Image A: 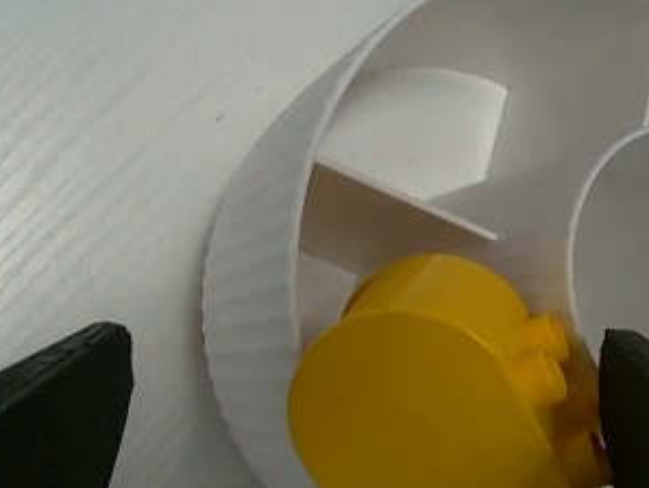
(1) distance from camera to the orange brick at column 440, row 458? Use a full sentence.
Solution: The camera is separated from the orange brick at column 440, row 458 by 12.9 centimeters.
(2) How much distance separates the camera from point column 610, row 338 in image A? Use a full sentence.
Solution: In camera coordinates, point column 610, row 338 in image A has a depth of 13.7 centimeters.
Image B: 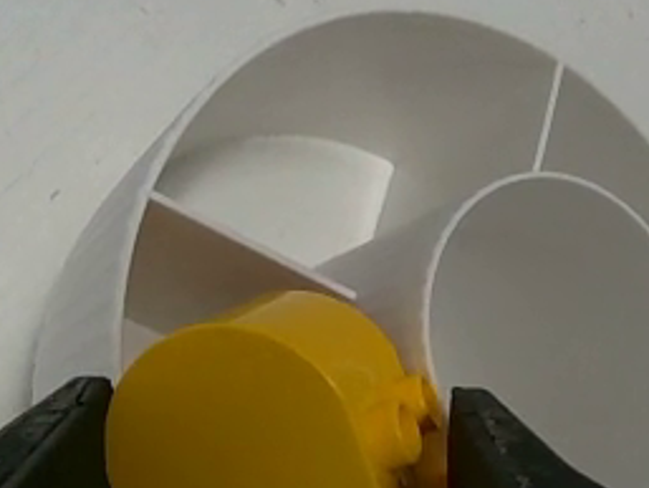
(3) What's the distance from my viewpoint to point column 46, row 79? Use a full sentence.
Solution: By my estimate, point column 46, row 79 is 26.6 centimeters from the camera.
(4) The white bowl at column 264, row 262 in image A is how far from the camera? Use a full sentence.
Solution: In camera coordinates, the white bowl at column 264, row 262 in image A has a depth of 16.4 centimeters.
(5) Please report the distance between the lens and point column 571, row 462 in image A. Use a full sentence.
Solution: Measured from the camera, point column 571, row 462 in image A is 12.8 centimeters away.
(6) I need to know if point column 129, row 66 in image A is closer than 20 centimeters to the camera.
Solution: No.
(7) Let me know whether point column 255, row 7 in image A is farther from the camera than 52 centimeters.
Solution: No.
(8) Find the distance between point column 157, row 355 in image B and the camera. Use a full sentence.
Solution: Looking through the camera, point column 157, row 355 in image B is about 13.6 centimeters away.
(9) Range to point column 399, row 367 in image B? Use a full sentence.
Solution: The camera sees point column 399, row 367 in image B at a depth of 15.2 centimeters.
